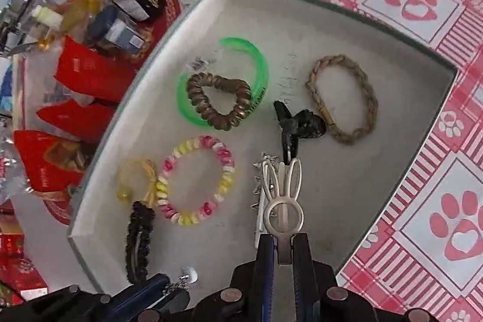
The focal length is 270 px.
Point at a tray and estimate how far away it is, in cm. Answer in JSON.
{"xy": [349, 184], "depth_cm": 16.3}
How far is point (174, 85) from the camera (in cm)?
21.7
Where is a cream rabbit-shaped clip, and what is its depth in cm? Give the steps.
Pixel: (284, 194)
Endpoints: (281, 162), (285, 264)
Size in pixels = sqrt((285 - 281)^2 + (264 - 162)^2) = 102 px
Actual size ≈ 5.1 cm
Distance from the camera = focal length * actual size / size in pixels = 270 * 5.1 / 102 = 13.5 cm
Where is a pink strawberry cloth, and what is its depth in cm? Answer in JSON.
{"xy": [482, 237], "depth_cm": 13.6}
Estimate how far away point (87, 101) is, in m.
0.350
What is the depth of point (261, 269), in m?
0.095
